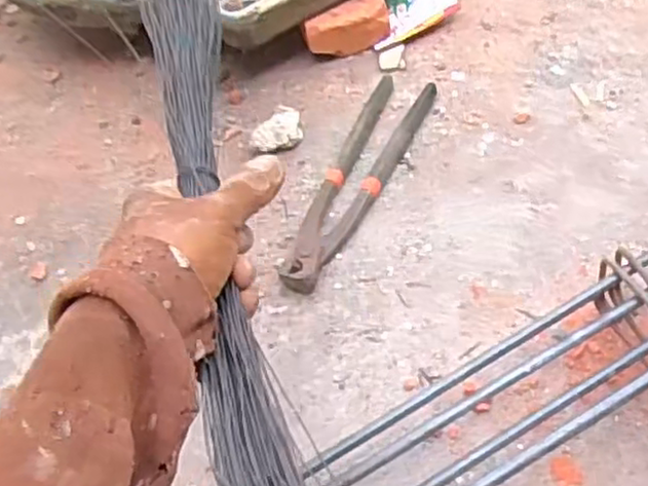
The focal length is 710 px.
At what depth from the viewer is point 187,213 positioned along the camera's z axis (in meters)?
0.337

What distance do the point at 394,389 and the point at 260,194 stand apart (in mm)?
185

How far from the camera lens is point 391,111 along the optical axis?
635 millimetres

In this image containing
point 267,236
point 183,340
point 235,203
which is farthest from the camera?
point 267,236

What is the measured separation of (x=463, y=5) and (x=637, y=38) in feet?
0.561

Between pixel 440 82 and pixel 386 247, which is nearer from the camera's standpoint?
pixel 386 247

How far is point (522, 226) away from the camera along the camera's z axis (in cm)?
53.6

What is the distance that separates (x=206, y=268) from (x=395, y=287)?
0.770ft

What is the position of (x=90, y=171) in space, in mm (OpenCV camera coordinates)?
(-197, -61, 667)

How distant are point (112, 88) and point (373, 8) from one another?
0.259m

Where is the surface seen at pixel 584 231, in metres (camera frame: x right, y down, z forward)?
(0.198, -0.009, 0.517)

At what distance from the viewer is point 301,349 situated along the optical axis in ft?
1.705

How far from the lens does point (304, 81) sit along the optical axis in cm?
68.2

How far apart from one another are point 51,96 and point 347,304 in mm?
389

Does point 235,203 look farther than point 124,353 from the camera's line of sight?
Yes

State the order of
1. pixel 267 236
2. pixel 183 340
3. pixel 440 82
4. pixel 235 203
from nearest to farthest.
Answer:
pixel 183 340 < pixel 235 203 < pixel 267 236 < pixel 440 82

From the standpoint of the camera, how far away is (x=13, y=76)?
0.760 meters

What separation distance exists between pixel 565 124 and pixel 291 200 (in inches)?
9.39

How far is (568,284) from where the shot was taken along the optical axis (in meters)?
0.496

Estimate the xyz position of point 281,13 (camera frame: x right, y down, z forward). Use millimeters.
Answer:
(-32, -195, 636)

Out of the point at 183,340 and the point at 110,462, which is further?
the point at 183,340

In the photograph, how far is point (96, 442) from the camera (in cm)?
27.5

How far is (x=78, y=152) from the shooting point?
26.98 inches
